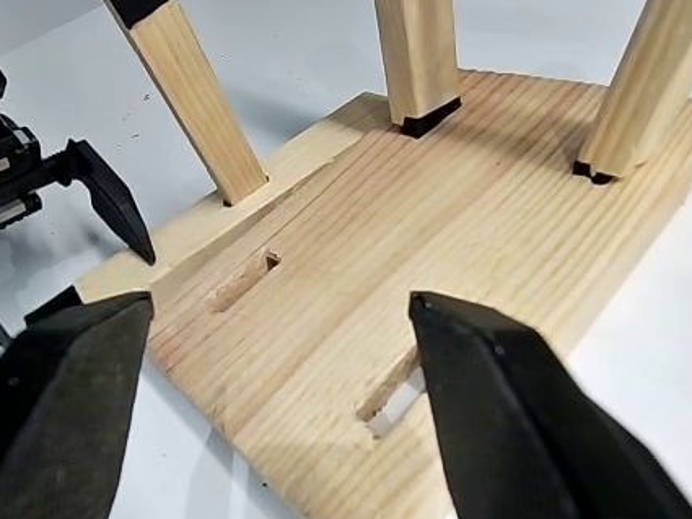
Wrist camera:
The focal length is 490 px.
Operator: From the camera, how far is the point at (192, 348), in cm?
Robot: The z-distance from the camera to the point at (192, 348) is 19.0 centimeters.
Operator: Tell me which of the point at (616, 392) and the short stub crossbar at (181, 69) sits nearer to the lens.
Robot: Depth-wise, of the point at (616, 392) and the short stub crossbar at (181, 69), the nearer is the point at (616, 392).
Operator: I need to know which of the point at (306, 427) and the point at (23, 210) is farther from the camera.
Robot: In this photo, of the point at (306, 427) and the point at (23, 210), the more distant one is the point at (23, 210).
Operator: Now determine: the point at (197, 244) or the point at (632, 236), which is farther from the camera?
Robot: Between the point at (197, 244) and the point at (632, 236), the more distant from the lens is the point at (197, 244).
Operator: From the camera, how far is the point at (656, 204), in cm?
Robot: The point at (656, 204) lies at roughly 19.3 centimeters from the camera.
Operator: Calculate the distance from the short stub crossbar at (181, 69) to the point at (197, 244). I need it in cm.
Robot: The point at (197, 244) lies at a distance from the short stub crossbar at (181, 69) of about 8.4 centimeters.
